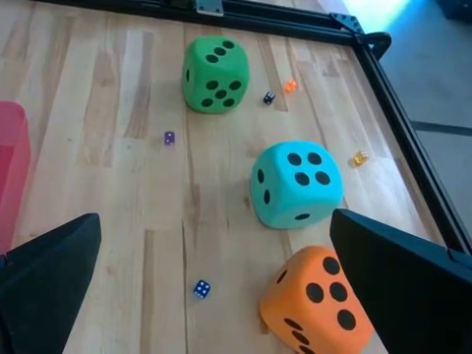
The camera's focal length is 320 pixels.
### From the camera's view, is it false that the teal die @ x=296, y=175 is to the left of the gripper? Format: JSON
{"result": "yes"}

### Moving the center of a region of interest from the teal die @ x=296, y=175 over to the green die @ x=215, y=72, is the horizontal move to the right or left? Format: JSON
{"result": "left"}

